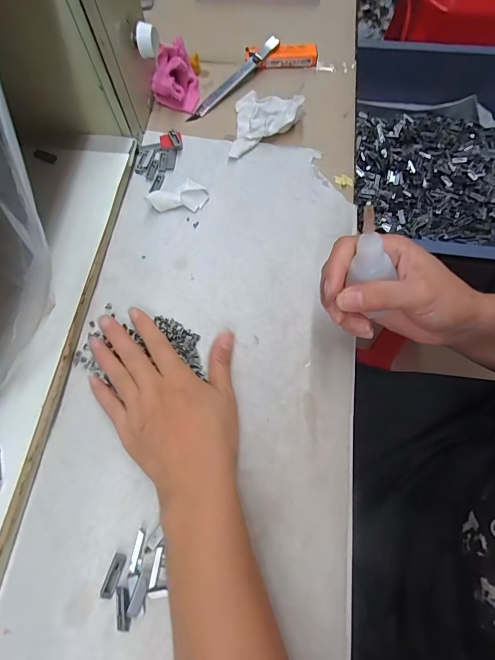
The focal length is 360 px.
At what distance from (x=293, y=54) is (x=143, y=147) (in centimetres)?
19.9

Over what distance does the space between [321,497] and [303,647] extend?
87 millimetres

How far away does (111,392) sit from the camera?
274 millimetres

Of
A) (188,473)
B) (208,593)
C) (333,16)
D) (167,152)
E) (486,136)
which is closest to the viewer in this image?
(208,593)

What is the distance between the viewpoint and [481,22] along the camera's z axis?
841mm

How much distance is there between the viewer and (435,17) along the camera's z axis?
85.1 cm

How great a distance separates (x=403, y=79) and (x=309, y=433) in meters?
0.69

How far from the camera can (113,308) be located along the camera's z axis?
309 mm

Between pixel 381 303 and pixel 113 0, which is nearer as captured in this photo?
pixel 381 303

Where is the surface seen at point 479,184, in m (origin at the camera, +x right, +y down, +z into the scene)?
(0.405, -0.253, 0.626)

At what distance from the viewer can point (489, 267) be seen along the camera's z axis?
0.48 metres

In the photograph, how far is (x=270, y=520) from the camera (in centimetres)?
24.8

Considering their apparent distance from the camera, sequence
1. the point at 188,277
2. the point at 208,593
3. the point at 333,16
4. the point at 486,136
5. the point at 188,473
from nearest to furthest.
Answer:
the point at 208,593 → the point at 188,473 → the point at 188,277 → the point at 333,16 → the point at 486,136

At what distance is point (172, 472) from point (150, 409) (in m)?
0.05

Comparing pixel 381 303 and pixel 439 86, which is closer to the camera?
pixel 381 303

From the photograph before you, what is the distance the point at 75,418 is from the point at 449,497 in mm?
323

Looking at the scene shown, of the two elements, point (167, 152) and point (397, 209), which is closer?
point (167, 152)

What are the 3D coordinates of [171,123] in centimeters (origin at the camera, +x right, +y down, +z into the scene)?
(-8.1, -22.0, 38.2)

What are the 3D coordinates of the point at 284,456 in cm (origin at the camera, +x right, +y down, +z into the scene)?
(2.7, 9.3, 26.4)

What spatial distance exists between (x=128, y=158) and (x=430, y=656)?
0.49 meters

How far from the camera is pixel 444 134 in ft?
2.16

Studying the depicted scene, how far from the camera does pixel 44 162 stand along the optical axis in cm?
34.0

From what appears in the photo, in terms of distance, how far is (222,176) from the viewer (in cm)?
35.6
